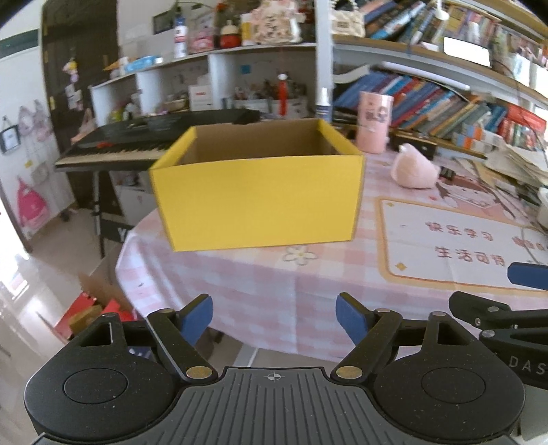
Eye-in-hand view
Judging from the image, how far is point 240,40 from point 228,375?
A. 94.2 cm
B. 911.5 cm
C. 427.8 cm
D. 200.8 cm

A

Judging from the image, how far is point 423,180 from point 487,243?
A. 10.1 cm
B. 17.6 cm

B

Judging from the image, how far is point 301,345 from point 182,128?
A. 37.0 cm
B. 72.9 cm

B

